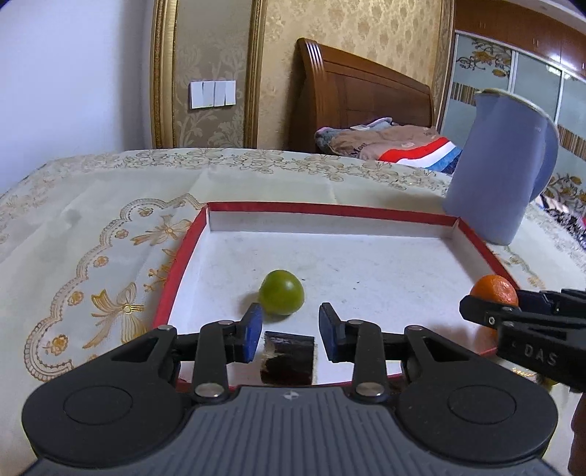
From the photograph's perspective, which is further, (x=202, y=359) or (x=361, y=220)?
(x=361, y=220)

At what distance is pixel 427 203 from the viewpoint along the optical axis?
430 mm

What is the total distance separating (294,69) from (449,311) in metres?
1.166

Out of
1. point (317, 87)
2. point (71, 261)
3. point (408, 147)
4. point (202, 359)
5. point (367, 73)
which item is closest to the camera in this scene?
point (202, 359)

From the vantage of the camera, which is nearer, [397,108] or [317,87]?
[317,87]

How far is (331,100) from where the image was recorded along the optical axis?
3.692 feet

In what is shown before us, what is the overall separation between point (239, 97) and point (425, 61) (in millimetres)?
2073

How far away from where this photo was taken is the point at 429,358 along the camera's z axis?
0.070 metres

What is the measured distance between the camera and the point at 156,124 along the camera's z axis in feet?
2.316

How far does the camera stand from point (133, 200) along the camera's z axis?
0.346m

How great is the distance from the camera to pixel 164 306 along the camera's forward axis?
17.0 cm

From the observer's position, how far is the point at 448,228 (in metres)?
0.323

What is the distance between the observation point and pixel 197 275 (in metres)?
0.236

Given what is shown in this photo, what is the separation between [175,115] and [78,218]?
0.588 meters

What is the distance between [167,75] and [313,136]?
2.168ft

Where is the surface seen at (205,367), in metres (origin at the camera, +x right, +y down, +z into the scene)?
(-0.024, 0.035, 0.070)

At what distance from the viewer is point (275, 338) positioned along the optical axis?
0.146m

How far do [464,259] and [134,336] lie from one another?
36.1 centimetres

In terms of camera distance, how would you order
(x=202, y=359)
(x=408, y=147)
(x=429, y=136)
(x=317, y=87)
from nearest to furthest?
(x=202, y=359), (x=317, y=87), (x=408, y=147), (x=429, y=136)

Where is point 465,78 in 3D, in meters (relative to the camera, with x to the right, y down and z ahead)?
(2.209, -2.082, 2.462)

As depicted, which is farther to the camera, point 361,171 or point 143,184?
point 361,171

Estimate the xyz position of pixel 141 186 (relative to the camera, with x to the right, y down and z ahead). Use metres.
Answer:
(-0.235, -0.091, 0.383)

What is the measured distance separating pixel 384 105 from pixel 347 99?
1.433 feet
